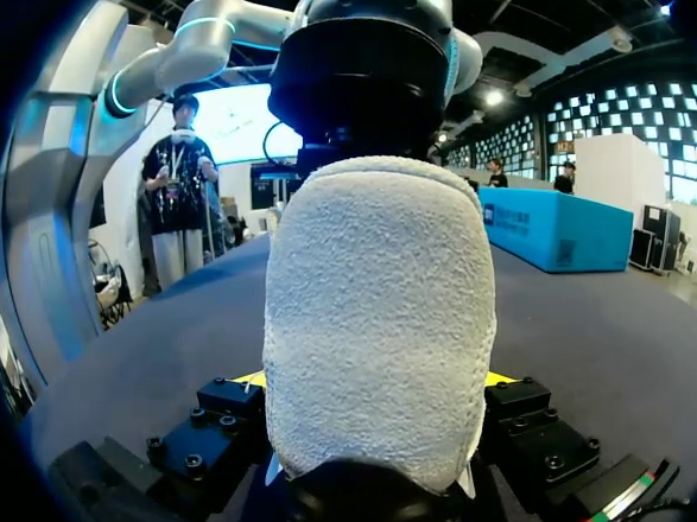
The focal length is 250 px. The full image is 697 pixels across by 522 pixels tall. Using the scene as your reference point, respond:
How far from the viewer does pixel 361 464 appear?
42 mm

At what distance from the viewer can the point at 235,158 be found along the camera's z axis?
1.673 metres

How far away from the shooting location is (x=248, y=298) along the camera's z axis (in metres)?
0.292

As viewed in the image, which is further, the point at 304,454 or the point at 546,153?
the point at 546,153

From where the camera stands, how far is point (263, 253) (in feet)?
1.714

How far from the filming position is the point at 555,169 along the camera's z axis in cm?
409.4

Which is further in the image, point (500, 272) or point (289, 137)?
point (289, 137)

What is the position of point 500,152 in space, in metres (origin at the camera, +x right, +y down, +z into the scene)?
(3.870, -2.939, 5.218)

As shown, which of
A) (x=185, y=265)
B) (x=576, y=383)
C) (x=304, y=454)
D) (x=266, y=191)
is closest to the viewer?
(x=304, y=454)

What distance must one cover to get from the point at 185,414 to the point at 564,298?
411 mm

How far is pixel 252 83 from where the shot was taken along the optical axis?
4.997 ft

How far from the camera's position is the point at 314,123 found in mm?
100

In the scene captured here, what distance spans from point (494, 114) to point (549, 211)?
6908 mm

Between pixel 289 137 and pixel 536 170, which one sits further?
pixel 536 170

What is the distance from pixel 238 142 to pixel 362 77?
1990 millimetres

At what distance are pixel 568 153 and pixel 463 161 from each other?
2782mm

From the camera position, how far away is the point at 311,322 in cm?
5.8

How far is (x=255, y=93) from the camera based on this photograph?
61.03 inches

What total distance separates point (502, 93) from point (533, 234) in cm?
709.5

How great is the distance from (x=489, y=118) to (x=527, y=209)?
6835 mm

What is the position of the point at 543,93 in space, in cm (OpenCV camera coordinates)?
(460.3, -434.3, 368.2)

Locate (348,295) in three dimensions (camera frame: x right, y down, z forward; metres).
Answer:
(0.000, 0.008, 0.057)

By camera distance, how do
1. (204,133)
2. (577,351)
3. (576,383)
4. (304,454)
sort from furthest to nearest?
1. (204,133)
2. (577,351)
3. (576,383)
4. (304,454)
